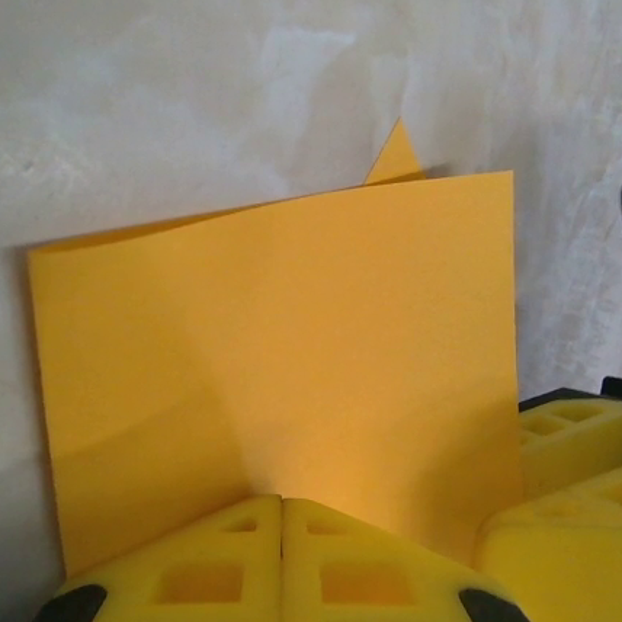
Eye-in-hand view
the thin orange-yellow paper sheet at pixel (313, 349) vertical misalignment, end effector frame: Up by 3 cm.
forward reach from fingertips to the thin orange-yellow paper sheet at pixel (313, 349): 1 cm.
